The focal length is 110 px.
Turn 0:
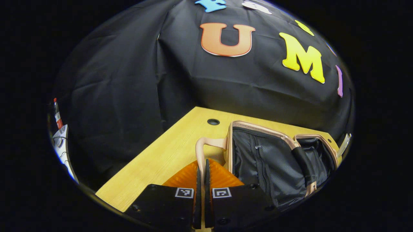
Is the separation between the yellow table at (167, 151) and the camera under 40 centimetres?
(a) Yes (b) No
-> a
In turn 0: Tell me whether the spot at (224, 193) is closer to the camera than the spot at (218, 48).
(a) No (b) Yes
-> b
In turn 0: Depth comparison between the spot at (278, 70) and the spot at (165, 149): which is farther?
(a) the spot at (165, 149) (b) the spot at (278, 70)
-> b
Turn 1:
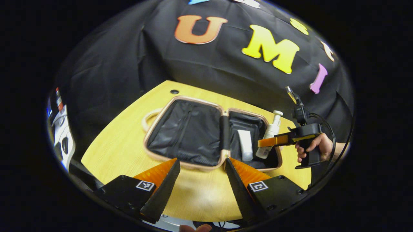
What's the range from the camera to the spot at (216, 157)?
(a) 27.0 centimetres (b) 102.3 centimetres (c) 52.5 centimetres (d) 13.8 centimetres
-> a
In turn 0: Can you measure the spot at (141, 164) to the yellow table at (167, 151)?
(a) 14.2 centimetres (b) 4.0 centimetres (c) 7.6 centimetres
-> c
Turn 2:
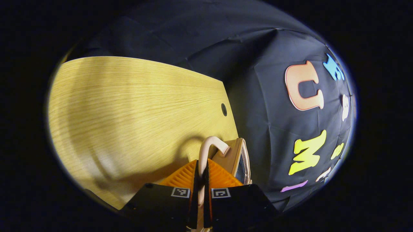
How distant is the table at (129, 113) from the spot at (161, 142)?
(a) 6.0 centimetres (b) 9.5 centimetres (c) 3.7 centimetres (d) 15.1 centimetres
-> a
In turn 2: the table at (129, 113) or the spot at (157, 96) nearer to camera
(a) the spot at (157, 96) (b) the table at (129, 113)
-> b
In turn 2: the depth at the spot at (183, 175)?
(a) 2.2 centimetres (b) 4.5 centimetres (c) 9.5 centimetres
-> c
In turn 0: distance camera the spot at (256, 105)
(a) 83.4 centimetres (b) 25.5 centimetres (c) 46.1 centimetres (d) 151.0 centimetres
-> c
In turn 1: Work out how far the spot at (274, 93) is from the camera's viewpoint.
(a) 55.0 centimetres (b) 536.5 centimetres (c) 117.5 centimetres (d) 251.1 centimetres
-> a
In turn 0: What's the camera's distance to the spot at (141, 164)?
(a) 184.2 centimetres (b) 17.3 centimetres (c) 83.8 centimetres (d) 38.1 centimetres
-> b
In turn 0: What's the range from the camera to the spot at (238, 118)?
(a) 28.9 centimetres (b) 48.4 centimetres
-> b
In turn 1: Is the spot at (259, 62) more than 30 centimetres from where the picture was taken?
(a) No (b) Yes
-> b
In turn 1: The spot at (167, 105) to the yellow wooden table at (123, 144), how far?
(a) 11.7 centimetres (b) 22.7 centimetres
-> b
